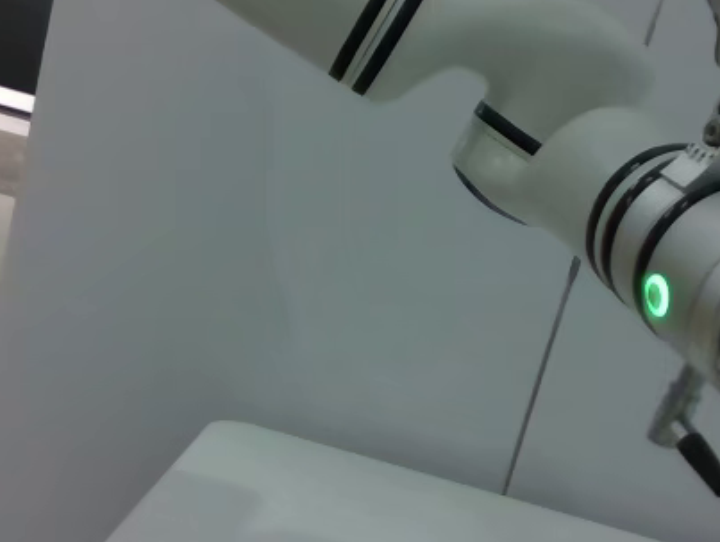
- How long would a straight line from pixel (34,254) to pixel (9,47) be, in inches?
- 160.3 inches
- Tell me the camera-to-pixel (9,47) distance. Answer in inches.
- 178.6 inches
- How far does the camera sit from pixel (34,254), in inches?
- 29.7 inches
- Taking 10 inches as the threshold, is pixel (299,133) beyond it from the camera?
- yes
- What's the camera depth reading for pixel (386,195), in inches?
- 28.3 inches
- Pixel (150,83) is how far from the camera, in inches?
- 28.5 inches
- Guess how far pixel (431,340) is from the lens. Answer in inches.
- 28.8 inches
